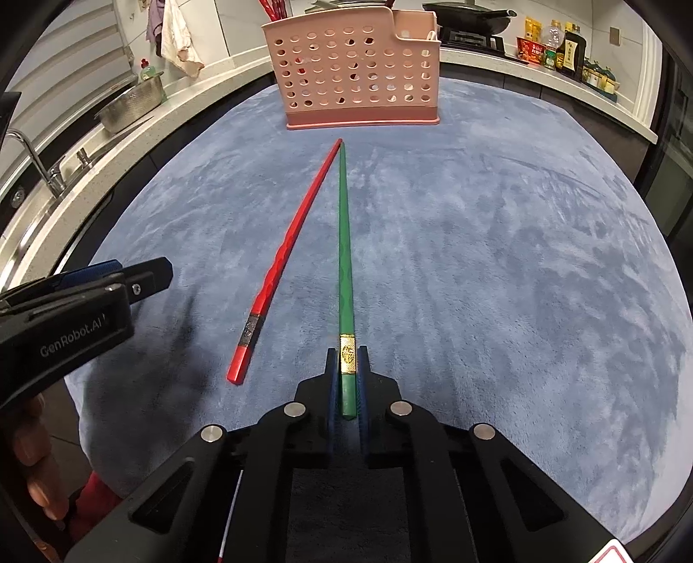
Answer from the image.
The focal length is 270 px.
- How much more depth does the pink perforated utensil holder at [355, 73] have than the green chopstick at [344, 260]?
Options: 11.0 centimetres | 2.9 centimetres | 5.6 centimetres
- 5.6 centimetres
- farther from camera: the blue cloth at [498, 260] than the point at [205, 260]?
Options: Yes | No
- No
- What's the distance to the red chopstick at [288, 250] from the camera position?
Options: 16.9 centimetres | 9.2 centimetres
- 16.9 centimetres
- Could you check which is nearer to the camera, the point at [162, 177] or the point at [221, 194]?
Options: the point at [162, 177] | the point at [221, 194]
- the point at [221, 194]
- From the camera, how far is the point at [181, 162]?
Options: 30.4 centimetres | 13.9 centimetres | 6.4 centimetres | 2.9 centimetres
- 30.4 centimetres
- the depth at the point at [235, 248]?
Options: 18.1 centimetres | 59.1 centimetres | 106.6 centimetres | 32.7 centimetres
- 18.1 centimetres
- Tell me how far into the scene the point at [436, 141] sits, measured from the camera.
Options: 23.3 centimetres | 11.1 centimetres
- 23.3 centimetres
